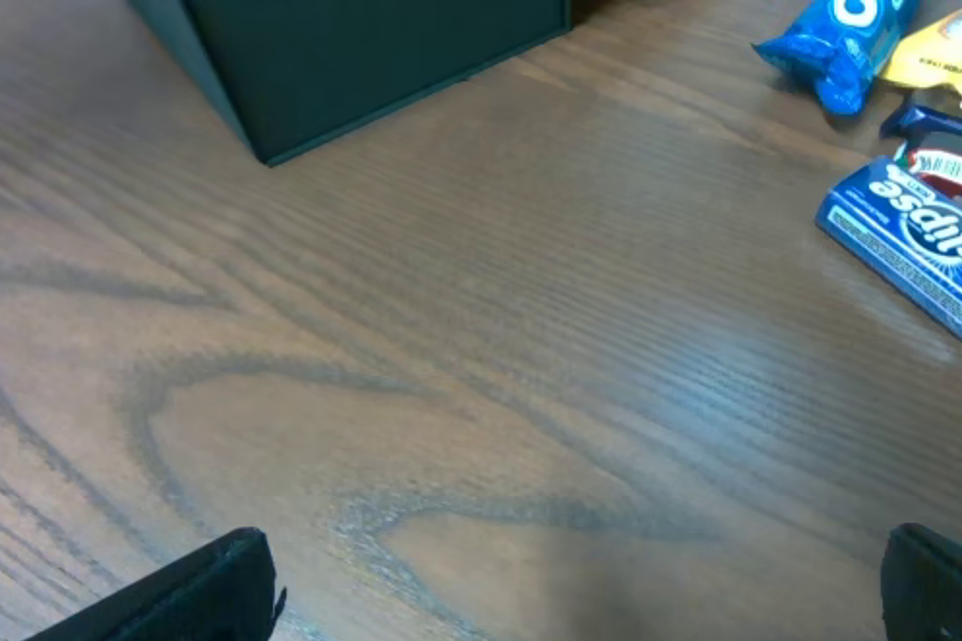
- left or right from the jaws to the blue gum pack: Right.
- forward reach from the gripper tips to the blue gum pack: 15.7 cm.
